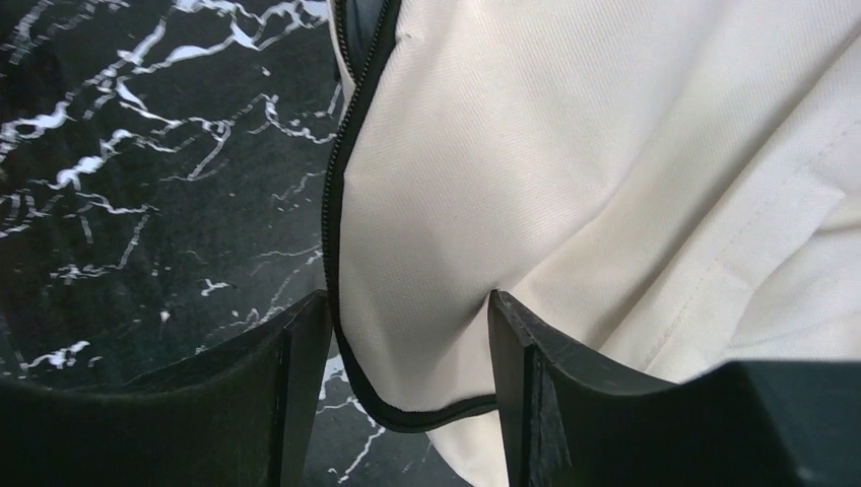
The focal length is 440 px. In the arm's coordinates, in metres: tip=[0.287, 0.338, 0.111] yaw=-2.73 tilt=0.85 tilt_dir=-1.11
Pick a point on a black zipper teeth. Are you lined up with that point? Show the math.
Black zipper teeth: pixel (473, 406)
Spot straight below the gripper: (408, 300)
Error right in the picture ≈ 0.023 m
Error up in the picture ≈ -0.049 m
Picture right, in the arm's axes = (cos(yaw), sin(yaw)) = (cos(-2.73), sin(-2.73)) = (-0.916, -0.400)
Picture up, in the arm's axes = (-sin(yaw), cos(yaw)) = (0.400, -0.916)
Move = error right · picture right + error up · picture up = 0.023 · (-0.916, -0.400) + (-0.049) · (0.400, -0.916) = (-0.041, 0.036) m
New position = tip + move = (0.287, 0.338) + (-0.041, 0.036) = (0.246, 0.374) m
Distance to move = √((-0.041)² + 0.036²) = 0.055 m
Lined up (within 0.02 m)? 0.055 ≥ 0.02, so no
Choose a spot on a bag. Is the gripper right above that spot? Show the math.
Bag: pixel (596, 161)
Spot straight below the gripper: (408, 300)
Error right in the picture ≈ 0.065 m
Error up in the picture ≈ 0.047 m
Picture right, in the arm's axes = (cos(yaw), sin(yaw)) = (cos(-2.73), sin(-2.73)) = (-0.916, -0.400)
Picture up, in the arm's axes = (-sin(yaw), cos(yaw)) = (0.400, -0.916)
Move = error right · picture right + error up · picture up = 0.065 · (-0.916, -0.400) + 0.047 · (0.400, -0.916) = (-0.041, -0.069) m
New position = tip + move = (0.287, 0.338) + (-0.041, -0.069) = (0.246, 0.269) m
Distance to move = √((-0.041)² + (-0.069)²) = 0.080 m
Lined up (within 0.02 m)? 0.080 ≥ 0.02, so no
